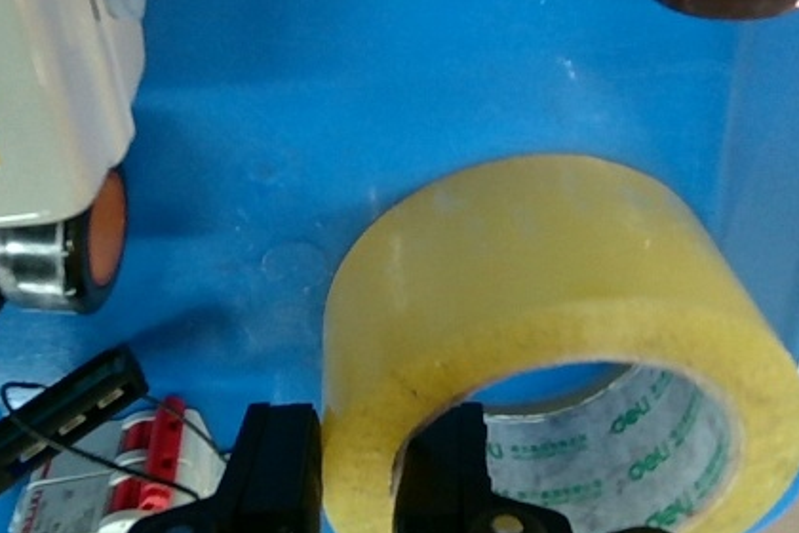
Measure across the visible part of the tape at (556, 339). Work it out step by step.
True size ≈ 9.1 cm
Edges: (325, 376), (778, 341)
Size in the image = √((778 − 325)² + (376 − 341)²) = 454 px
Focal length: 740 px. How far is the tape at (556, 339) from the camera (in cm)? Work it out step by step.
Distance = focal length × true size / size in the image = 740 × 9.1 / 454 = 14.8 cm
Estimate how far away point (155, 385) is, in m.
0.205
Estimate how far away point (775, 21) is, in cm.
14.8
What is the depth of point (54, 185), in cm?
10.3
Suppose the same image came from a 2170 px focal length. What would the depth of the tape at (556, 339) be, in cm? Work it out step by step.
Distance = focal length × true size / size in the image = 2170 × 9.1 / 454 = 43.5 cm
